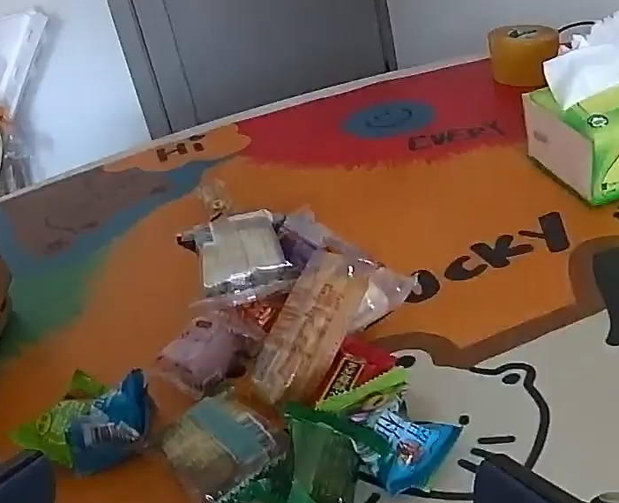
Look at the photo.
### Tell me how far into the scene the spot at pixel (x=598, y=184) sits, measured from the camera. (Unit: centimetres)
Looks like 43.2 cm.

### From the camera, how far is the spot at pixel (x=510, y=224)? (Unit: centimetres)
I'd estimate 44.9 cm.

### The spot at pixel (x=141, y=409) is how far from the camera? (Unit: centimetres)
32.8 cm or so.

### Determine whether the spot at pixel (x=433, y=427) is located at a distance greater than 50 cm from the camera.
Nope

